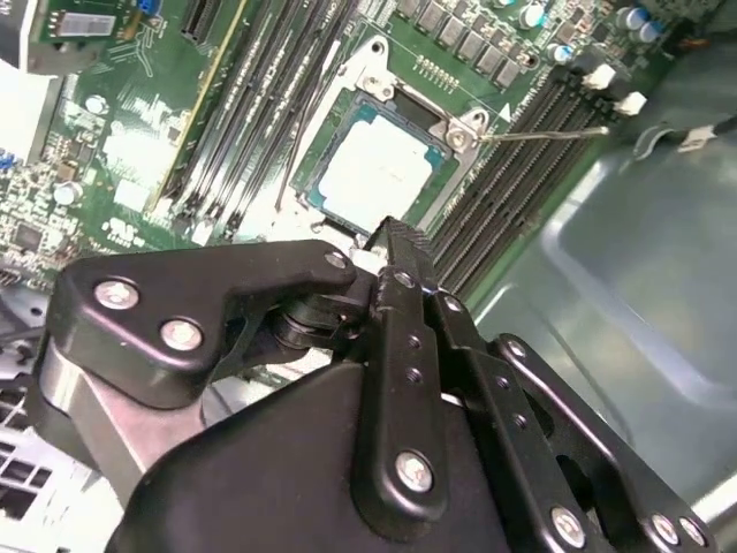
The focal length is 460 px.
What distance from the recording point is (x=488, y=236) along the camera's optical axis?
237mm

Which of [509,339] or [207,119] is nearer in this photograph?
[509,339]

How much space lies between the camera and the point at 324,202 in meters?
0.221

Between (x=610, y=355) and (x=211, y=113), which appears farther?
(x=211, y=113)

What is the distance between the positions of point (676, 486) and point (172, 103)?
231mm

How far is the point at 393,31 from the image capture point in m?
0.193

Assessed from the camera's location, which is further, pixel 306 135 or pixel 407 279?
pixel 306 135

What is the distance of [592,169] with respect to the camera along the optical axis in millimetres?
227

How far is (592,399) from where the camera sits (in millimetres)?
168

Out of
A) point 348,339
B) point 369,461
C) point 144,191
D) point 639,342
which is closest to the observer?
point 369,461

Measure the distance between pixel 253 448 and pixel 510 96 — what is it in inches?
7.75

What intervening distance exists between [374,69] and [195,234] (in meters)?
0.110

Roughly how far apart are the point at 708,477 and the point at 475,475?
0.269ft

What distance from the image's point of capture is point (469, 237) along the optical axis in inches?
9.32

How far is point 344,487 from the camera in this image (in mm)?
65

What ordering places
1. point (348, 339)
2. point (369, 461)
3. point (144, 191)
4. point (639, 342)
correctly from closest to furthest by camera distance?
point (369, 461)
point (348, 339)
point (639, 342)
point (144, 191)

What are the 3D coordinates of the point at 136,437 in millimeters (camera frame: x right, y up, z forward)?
(-33, -23, 64)

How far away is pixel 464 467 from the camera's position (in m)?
0.080

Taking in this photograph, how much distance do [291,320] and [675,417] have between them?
0.121 metres

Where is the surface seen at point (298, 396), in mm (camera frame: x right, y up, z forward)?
(-11, -21, 77)

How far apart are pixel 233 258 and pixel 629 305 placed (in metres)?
0.152

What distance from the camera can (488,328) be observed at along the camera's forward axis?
0.244m

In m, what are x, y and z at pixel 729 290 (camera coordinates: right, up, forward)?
(0.116, -0.006, 0.144)
